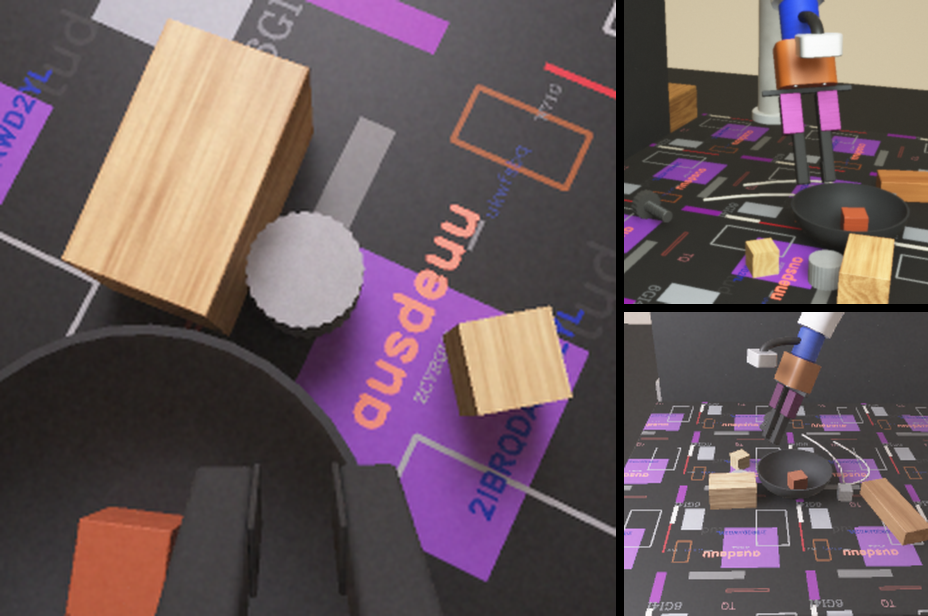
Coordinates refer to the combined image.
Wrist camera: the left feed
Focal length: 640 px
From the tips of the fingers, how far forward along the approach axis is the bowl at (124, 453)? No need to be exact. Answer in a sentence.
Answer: The forward offset of the bowl at (124, 453) from the gripper's fingertips along the tool axis is 0.08 meters.
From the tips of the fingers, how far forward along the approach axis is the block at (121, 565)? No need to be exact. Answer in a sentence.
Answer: The forward offset of the block at (121, 565) from the gripper's fingertips along the tool axis is 0.04 meters.
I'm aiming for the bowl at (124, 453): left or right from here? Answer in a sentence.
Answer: To bring the tool in line with the bowl at (124, 453), nudge it left.
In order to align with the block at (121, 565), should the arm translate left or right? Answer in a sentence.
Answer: Aligning the TCP with the block at (121, 565) requires a shift to the left.
